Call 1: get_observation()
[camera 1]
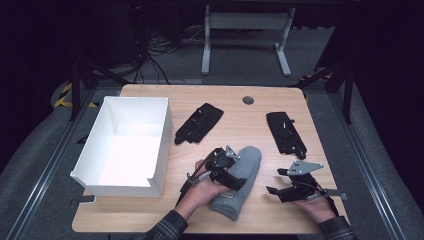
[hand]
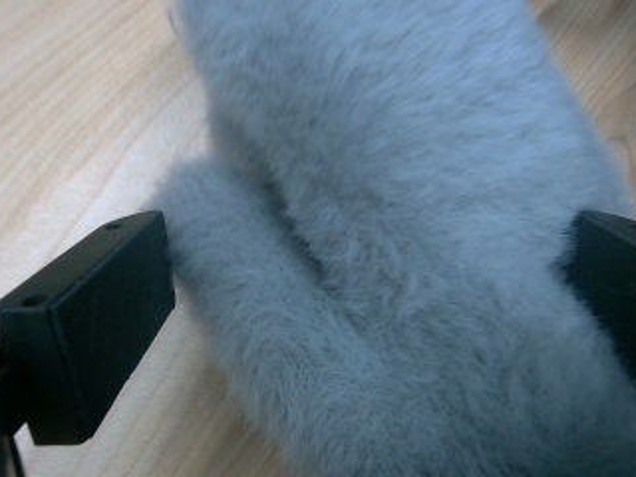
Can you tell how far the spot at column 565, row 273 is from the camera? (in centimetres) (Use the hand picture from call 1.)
8.8 cm.

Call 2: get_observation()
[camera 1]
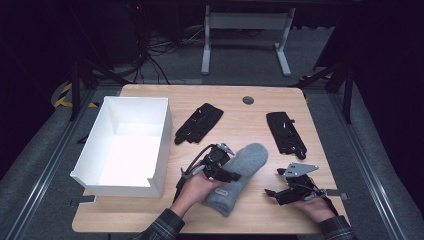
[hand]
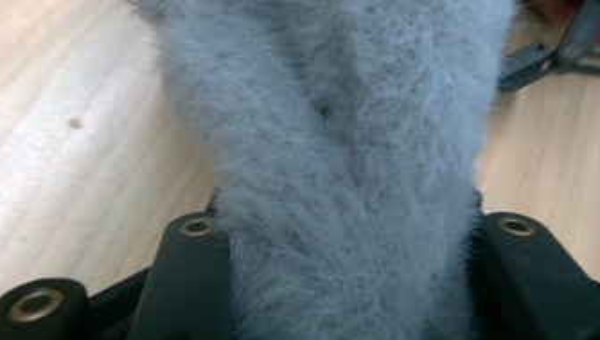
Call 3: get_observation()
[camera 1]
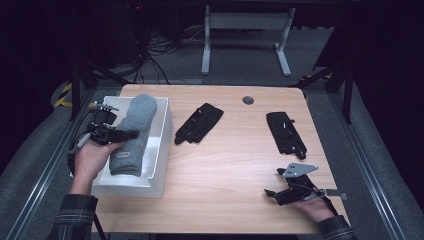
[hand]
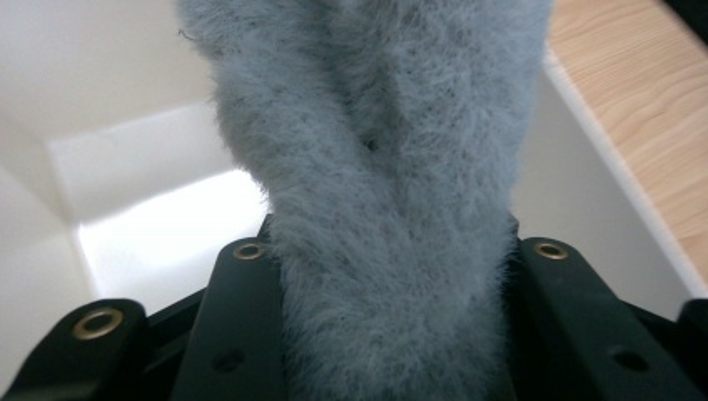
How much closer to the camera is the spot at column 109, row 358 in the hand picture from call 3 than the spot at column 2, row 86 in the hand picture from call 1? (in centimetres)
9.3 cm.

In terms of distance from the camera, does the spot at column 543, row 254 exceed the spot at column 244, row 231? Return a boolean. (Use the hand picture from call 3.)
False

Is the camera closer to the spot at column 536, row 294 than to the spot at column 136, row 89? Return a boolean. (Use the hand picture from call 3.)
True

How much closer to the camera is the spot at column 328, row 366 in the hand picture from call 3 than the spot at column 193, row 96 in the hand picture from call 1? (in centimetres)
8.5 cm.

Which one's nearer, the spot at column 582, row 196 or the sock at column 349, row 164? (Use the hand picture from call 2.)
The sock at column 349, row 164.

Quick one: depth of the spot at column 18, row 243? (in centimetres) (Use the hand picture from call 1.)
12.7 cm.

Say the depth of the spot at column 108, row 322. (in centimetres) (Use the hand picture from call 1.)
7.2 cm.

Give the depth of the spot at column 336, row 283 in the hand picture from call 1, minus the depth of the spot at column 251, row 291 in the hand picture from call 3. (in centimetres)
3.0 cm.

